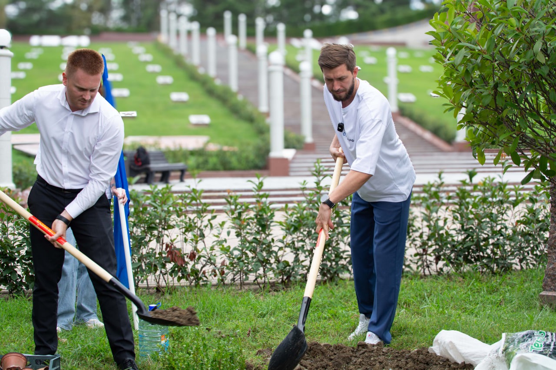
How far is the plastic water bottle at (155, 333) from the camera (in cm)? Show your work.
Edge pixels: (150, 304), (152, 354)
Actual span ≈ 29.0 cm
Span in pixels = √((152 - 150)² + (354 - 304)²) = 50 px
Focal length ≈ 580 px
Depth = focal length · actual span / span in pixels = 580 · 29.0 / 50 = 336.4 cm
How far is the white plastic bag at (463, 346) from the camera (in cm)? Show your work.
Edge pixels: (434, 337), (484, 357)
Actual span ≈ 29.2 cm
Span in pixels = √((484 - 434)² + (357 - 337)²) = 54 px
Depth = focal length · actual span / span in pixels = 580 · 29.2 / 54 = 313.6 cm
